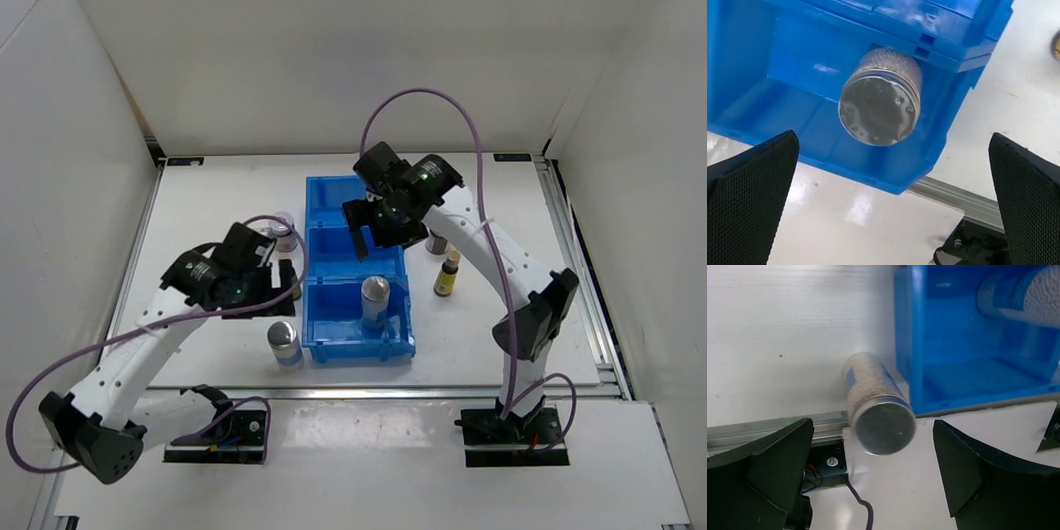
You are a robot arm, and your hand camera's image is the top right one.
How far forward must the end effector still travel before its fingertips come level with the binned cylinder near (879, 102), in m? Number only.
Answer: 0.060
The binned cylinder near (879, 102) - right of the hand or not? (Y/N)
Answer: N
